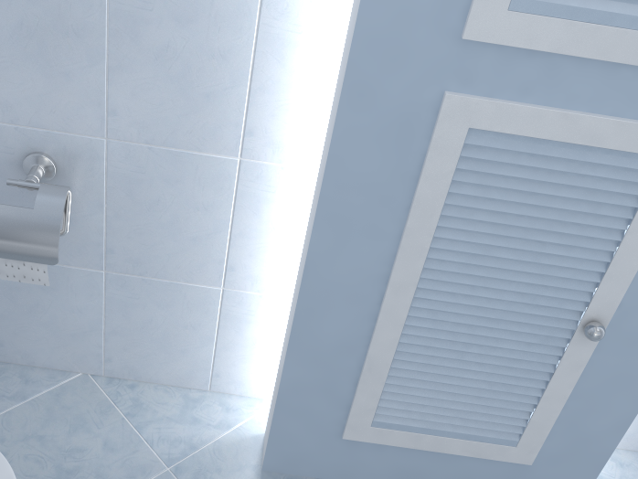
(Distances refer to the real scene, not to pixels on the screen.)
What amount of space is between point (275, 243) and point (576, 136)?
644 mm

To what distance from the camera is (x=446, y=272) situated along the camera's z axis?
1420 millimetres

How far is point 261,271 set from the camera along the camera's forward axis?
169 cm

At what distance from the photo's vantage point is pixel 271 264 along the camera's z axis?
66.0 inches

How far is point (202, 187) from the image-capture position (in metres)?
1.56

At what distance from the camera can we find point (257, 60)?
1.39 m

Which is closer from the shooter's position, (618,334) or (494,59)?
(494,59)

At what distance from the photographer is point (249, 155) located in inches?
59.5

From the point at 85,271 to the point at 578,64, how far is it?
3.48ft

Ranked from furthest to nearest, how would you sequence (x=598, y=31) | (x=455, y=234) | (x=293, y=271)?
(x=293, y=271)
(x=455, y=234)
(x=598, y=31)

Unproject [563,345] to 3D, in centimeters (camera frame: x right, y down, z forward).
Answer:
(44, 19, 151)

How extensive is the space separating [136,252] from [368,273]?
524 mm

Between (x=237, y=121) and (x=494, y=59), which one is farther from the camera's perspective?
(x=237, y=121)

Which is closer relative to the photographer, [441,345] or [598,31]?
[598,31]

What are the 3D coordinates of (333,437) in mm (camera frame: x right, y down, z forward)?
(29, 413, 1707)

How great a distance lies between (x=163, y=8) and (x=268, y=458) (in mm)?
968

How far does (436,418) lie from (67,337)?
84 centimetres

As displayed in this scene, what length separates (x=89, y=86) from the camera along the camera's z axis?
1.43 m

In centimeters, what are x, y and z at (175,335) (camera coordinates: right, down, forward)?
(-32, 22, 181)

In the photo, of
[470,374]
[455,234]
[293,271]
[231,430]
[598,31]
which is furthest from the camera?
[231,430]

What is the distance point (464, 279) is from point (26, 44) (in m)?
0.86

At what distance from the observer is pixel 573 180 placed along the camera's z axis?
1291mm

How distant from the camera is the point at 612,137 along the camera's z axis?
4.06 feet
